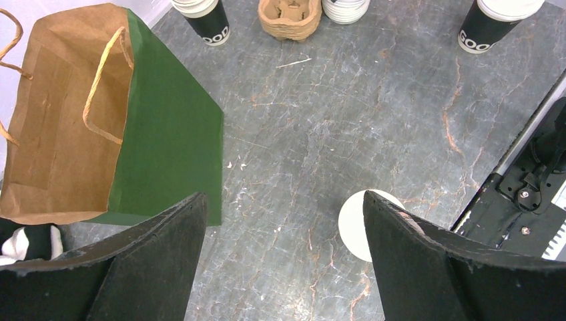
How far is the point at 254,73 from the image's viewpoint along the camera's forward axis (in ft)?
1.843

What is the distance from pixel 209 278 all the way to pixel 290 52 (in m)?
0.437

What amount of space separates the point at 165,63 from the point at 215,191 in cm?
21.8

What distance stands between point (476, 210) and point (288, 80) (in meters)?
0.389

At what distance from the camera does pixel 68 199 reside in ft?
1.068

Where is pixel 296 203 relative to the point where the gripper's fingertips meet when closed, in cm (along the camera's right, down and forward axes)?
(1.6, 5.3, 33.9)

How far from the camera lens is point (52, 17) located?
30.6 cm

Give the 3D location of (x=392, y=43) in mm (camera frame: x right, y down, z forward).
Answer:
(199, -222, 543)

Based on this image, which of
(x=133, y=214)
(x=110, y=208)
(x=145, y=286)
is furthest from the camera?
(x=133, y=214)

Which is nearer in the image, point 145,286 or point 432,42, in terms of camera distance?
point 145,286

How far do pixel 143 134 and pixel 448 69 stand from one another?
1.675ft

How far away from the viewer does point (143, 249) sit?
8.2cm

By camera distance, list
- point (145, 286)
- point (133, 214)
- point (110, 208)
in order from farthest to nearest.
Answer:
point (133, 214)
point (110, 208)
point (145, 286)

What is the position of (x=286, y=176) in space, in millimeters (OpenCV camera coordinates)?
(-3, 27, 502)

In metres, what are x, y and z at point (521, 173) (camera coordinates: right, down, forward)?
(0.367, 0.019, 0.448)

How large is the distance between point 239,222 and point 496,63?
20.97 inches

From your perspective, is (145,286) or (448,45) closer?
(145,286)

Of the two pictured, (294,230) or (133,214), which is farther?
(294,230)

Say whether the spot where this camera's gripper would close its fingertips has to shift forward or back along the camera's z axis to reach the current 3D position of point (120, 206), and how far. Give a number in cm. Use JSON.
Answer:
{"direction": "forward", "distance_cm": 9.7}

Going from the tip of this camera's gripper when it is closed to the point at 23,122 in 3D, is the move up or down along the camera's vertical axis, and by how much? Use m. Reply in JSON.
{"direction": "up", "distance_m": 0.057}

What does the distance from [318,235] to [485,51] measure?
445mm

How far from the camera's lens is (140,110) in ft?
0.913

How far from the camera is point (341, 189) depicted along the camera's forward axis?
48.5cm

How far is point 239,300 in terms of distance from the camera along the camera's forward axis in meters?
0.460

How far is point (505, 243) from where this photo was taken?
431 mm

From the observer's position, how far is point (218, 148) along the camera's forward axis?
51.0cm

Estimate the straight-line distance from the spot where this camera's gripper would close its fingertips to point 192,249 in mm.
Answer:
50
